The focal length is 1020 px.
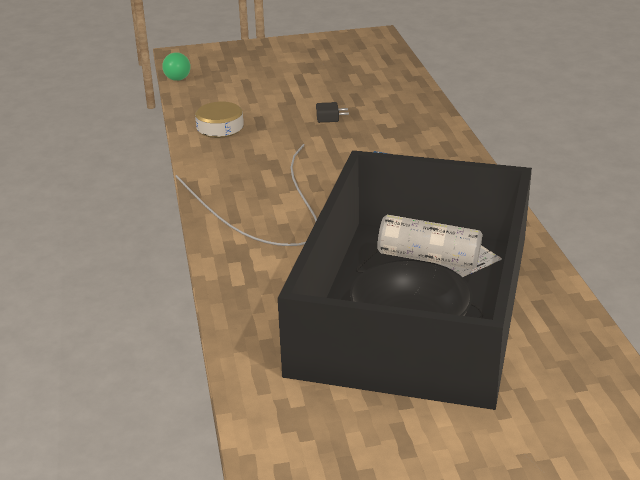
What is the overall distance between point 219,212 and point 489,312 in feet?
1.548

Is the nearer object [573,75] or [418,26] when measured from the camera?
[573,75]

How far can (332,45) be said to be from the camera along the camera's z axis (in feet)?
7.083

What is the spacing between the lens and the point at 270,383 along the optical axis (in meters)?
1.235

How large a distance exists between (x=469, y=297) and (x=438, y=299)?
60mm

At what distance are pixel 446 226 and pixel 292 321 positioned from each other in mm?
279

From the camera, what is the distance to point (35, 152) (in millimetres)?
3116

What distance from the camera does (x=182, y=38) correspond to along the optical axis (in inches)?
153.35

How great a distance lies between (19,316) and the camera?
240.0 cm

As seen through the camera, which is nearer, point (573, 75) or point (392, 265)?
point (392, 265)

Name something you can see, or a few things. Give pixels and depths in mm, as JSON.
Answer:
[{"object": "plug", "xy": [329, 112], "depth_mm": 1830}, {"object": "ball", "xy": [176, 66], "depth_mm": 1984}]

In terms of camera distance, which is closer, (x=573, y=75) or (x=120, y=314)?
(x=120, y=314)

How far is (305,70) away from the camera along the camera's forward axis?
6.721 ft

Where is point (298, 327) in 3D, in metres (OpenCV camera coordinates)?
(-0.025, 0.103, 1.195)

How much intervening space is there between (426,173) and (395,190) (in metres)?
0.056

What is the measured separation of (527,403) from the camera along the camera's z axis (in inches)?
46.98

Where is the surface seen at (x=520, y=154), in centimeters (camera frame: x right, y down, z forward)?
(59.7, -25.5, 302.4)

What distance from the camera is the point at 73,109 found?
3.374 metres
